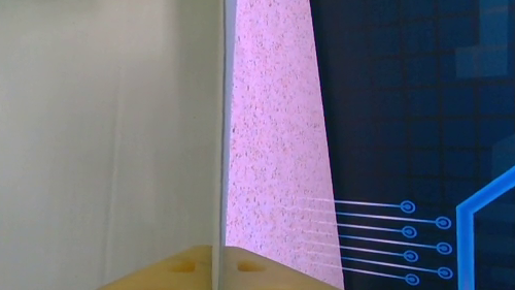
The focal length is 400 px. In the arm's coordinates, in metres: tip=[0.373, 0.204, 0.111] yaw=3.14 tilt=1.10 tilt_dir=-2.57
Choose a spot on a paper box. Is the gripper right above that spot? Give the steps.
Paper box: pixel (86, 123)
Where the gripper would land: (0, 225)
Offset right in the image ≈ 0.018 m
Offset up in the image ≈ 0.035 m
Image right, in the arm's axes = (cos(yaw), sin(yaw)) = (cos(3.14), sin(3.14)) = (-1.000, 0.002)
Image up, in the arm's axes = (-sin(yaw), cos(yaw)) = (-0.002, -1.000)
Move = offset right × image right + offset up × image up = 0.018 × (-1.000, 0.002) + 0.035 × (-0.002, -1.000) = (-0.018, -0.035) m
New position = tip + move = (0.373, 0.204) + (-0.018, -0.035) = (0.355, 0.169) m
Length of the move = √((-0.018)² + (-0.035)²) = 0.039 m
Lined up (within 0.02 m)? 0.039 ≥ 0.02, so no
